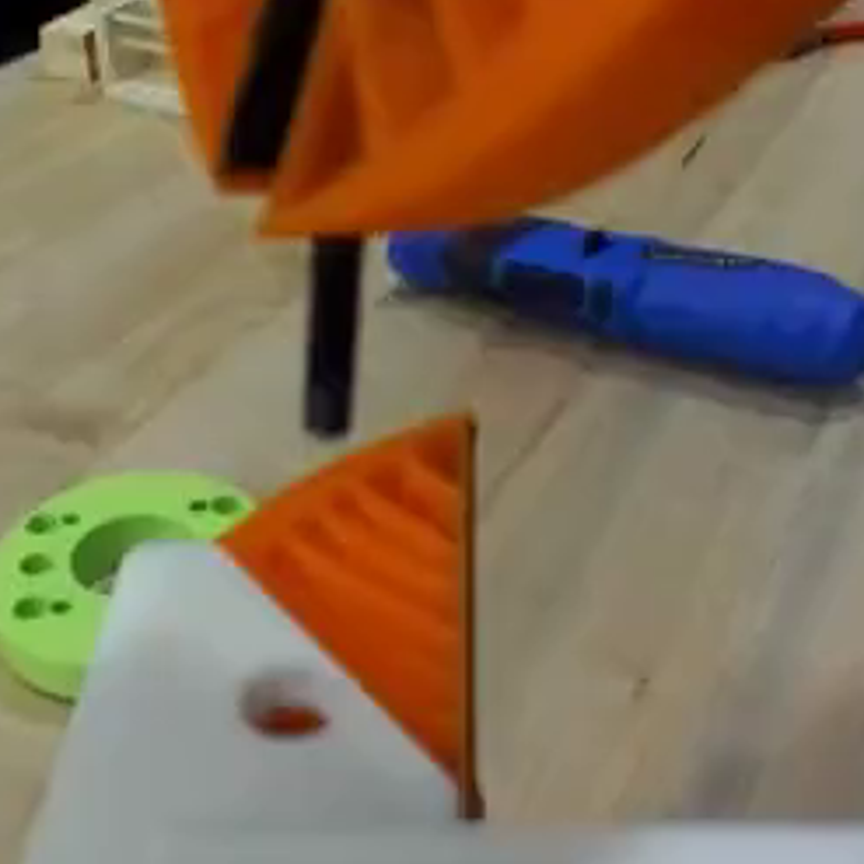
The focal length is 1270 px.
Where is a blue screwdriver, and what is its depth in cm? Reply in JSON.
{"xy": [750, 316], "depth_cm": 48.3}
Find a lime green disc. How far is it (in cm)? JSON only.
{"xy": [50, 571], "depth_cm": 38.2}
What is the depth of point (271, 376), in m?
0.508
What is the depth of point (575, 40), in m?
0.097
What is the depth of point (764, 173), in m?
0.667
